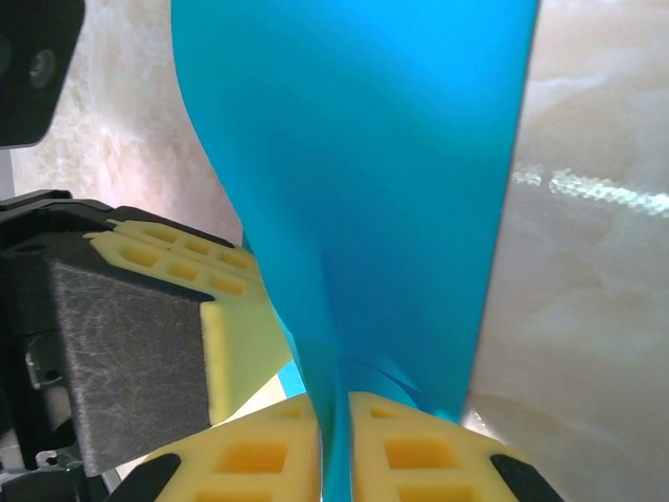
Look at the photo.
### between the spot at pixel <621, 456> and the spot at pixel <322, 304> which is further from camera
Return JSON.
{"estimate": "spot at pixel <322, 304>"}

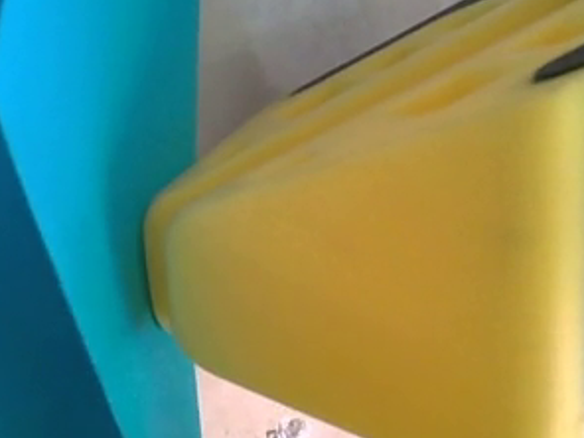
### between the spot at pixel <354, 109> and the spot at pixel <259, 16> which is further from camera
Return JSON.
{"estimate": "spot at pixel <259, 16>"}

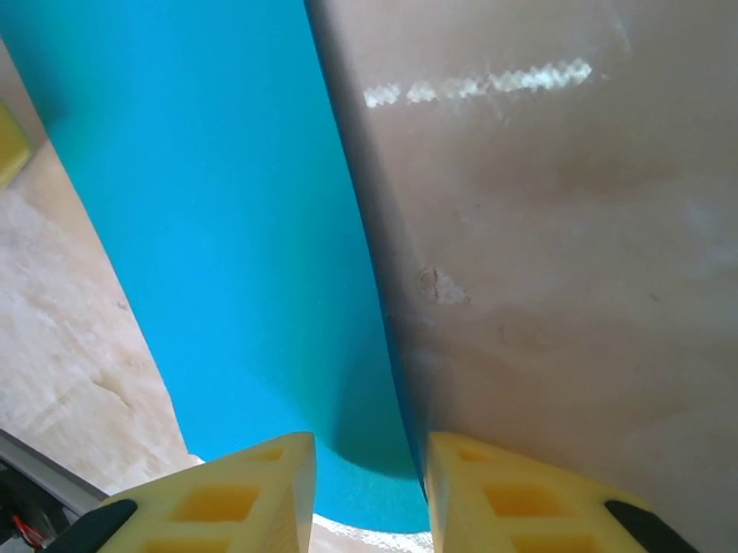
### between the spot at pixel <683, 331> and the spot at pixel <1, 149> which is further from camera
Return JSON.
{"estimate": "spot at pixel <1, 149>"}

